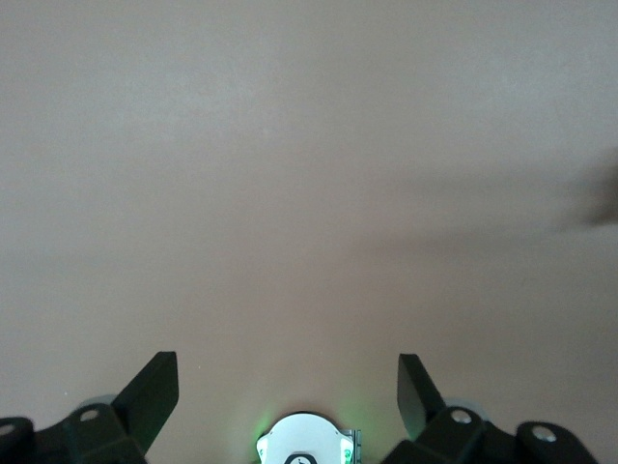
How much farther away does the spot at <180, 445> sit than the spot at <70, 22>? 17.5 centimeters.
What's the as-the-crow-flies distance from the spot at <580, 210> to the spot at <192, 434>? 79.0 centimeters.
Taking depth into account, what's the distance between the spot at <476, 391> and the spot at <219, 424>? 48.0 centimeters.
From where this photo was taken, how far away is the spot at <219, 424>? 70.9 centimeters.
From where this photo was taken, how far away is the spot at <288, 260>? 62.4 centimeters.
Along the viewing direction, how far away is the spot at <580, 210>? 58.4 centimeters.
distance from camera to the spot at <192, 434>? 71.8 centimeters.
